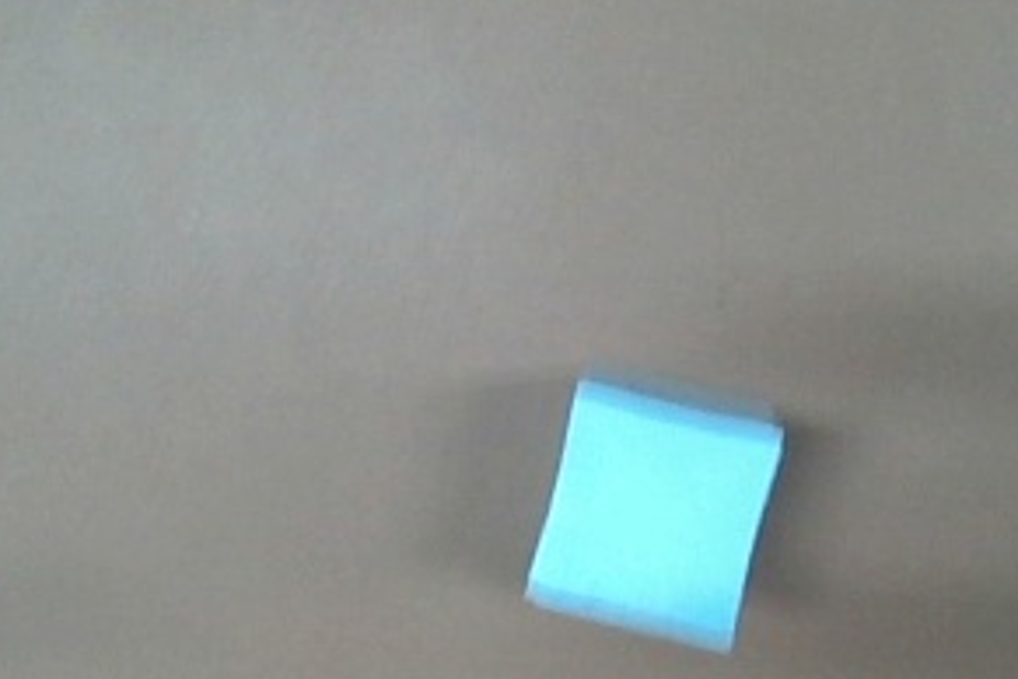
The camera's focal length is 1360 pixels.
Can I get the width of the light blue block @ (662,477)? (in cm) 5.4
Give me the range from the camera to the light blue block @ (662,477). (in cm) 36.8
